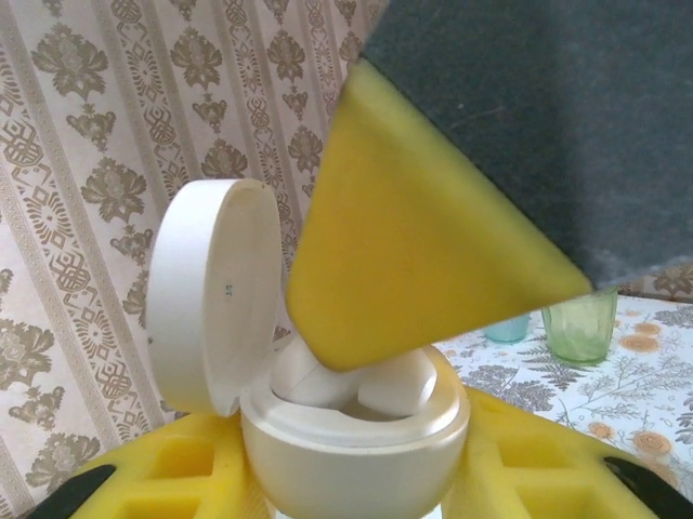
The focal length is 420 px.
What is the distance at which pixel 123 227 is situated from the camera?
0.48 m

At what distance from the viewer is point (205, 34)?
53.4 cm

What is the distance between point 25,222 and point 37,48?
0.17 m

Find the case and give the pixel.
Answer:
(352, 443)

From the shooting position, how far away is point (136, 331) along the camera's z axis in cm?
50.3

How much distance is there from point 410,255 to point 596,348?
1.696 ft

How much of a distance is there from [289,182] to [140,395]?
35.2 cm

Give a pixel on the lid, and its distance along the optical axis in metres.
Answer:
(206, 292), 0.054 metres

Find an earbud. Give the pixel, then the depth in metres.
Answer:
(399,384), 0.068 metres

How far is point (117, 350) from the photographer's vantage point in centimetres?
48.9

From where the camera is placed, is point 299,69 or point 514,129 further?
point 299,69

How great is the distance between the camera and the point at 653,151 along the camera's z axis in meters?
0.04

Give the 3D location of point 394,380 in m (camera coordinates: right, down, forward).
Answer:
(0.007, 0.019, 0.068)

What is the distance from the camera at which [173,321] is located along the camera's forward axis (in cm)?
5.3

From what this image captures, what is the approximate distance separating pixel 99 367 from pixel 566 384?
525mm

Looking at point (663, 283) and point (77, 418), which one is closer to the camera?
point (77, 418)

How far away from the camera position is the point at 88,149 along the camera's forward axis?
45.5 centimetres

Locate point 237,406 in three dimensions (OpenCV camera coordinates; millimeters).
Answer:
(-19, 25, 71)

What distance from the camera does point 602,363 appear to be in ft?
1.59

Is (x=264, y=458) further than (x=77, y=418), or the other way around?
(x=77, y=418)
